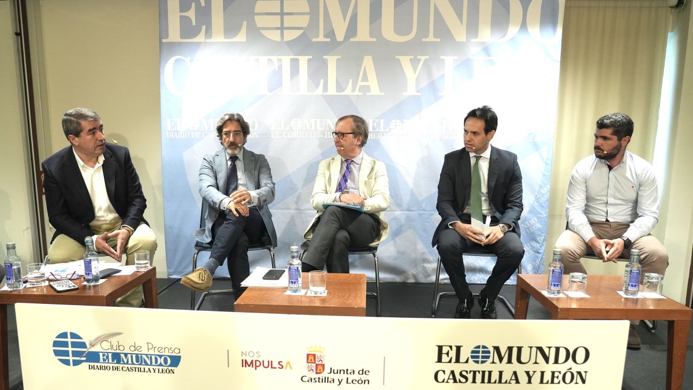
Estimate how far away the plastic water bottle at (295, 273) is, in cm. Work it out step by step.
Edges: (294, 245), (294, 294)
Actual size ≈ 22.4 cm
Size in the image = 294 - 245 = 49 px
Focal length ≈ 410 px
Depth = focal length * actual size / size in the image = 410 * 22.4 / 49 = 187.4 cm
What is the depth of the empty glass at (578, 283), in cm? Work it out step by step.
Edges: (576, 272), (576, 297)
Actual size ≈ 12.2 cm
Size in the image = 297 - 272 = 25 px
Depth = focal length * actual size / size in the image = 410 * 12.2 / 25 = 200.1 cm
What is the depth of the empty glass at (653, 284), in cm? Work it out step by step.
Edges: (652, 273), (652, 293)
Actual size ≈ 10.0 cm
Size in the image = 293 - 273 = 20 px
Depth = focal length * actual size / size in the image = 410 * 10.0 / 20 = 205.0 cm
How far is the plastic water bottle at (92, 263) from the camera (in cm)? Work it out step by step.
Edges: (89, 236), (92, 284)
Actual size ≈ 22.7 cm
Size in the image = sqrt((92 - 89)^2 + (284 - 236)^2) = 48 px
Depth = focal length * actual size / size in the image = 410 * 22.7 / 48 = 193.9 cm
